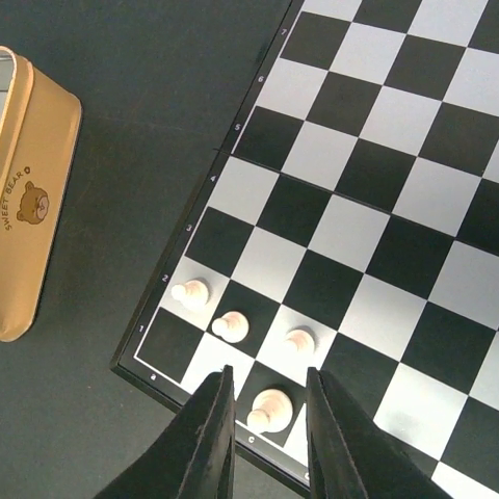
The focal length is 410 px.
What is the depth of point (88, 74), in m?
0.297
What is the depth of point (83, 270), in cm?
26.7
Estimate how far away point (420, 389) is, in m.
0.184
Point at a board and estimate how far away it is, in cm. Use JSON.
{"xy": [392, 205], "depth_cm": 20.2}
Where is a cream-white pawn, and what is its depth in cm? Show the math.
Pixel: (269, 416)
Edges: (269, 389), (269, 431)
Size in pixels = 431 - 389 = 42 px
Real size ≈ 1.9 cm
Distance = focal length * real size / size in pixels = 410 * 1.9 / 42 = 18.5 cm
